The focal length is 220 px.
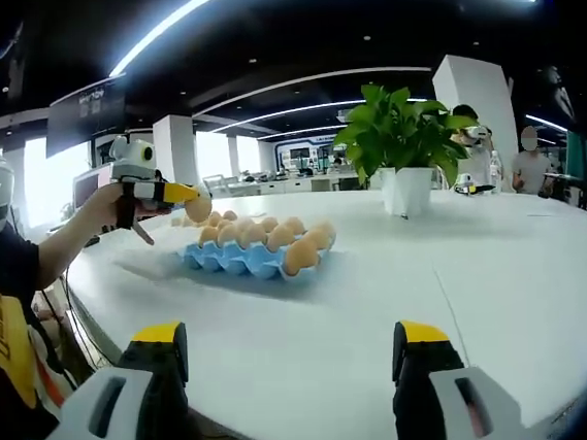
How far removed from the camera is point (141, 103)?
9.194 ft

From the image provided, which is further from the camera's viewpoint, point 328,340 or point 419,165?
point 419,165

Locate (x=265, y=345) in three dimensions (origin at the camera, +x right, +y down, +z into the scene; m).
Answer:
(-0.023, 0.107, 0.161)

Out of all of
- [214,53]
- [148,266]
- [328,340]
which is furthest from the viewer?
[214,53]

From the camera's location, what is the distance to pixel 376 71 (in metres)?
3.03

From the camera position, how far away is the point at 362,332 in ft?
0.54

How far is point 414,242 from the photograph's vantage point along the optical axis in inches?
13.52

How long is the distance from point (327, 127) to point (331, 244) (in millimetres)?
5833

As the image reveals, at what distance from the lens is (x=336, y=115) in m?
5.54

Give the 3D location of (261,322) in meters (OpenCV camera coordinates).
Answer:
(-0.031, 0.100, 0.194)

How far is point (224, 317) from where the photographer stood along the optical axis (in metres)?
0.20

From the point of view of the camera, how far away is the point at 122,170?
251mm

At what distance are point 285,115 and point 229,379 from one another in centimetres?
581.9

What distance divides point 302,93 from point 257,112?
143.3 cm

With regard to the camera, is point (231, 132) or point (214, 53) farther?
point (231, 132)

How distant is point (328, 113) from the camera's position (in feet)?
17.73

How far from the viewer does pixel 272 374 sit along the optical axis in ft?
0.42

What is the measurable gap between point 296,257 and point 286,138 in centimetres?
582.3

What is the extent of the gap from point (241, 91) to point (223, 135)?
200.8cm

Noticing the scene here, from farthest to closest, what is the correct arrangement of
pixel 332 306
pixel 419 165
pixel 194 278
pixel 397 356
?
1. pixel 419 165
2. pixel 194 278
3. pixel 332 306
4. pixel 397 356

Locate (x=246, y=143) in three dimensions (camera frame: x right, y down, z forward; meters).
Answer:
(-1.256, -2.037, 5.426)

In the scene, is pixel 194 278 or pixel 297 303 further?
pixel 194 278

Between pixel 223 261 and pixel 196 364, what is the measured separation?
0.513 ft
